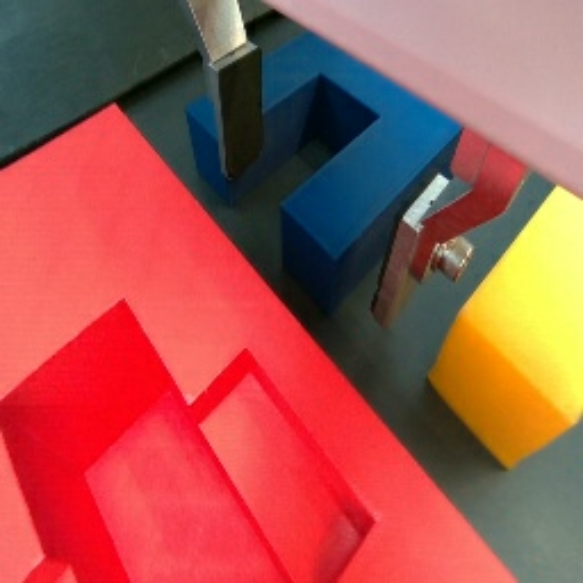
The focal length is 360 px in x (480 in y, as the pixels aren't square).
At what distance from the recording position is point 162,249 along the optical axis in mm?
102

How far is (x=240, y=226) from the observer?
0.179 m

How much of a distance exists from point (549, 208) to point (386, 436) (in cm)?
10.4

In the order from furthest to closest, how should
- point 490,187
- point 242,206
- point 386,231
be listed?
point 242,206 → point 386,231 → point 490,187

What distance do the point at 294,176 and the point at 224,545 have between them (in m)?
0.139

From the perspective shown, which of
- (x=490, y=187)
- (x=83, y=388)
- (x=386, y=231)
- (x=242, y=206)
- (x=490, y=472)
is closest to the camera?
(x=490, y=187)

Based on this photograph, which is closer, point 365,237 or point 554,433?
point 554,433

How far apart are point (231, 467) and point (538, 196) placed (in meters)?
0.191

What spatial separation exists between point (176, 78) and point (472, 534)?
248mm

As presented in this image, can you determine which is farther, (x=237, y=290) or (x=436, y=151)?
(x=436, y=151)

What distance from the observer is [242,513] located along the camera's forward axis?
11.4 centimetres

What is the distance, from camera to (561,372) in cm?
10.2

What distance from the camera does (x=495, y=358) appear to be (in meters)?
0.108

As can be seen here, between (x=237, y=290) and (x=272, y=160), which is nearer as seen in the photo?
(x=237, y=290)

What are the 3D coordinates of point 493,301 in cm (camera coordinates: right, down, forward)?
(6.7, 0.2, 11.3)

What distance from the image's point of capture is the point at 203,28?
0.418ft

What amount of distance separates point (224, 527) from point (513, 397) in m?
0.095

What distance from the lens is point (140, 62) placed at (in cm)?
22.2

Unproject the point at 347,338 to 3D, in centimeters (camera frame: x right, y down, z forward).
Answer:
(2.6, 1.4, 15.1)

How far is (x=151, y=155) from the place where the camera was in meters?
0.120

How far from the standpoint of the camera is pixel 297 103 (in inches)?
7.26

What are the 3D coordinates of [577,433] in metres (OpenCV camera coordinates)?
(0.109, 0.039, 0.132)
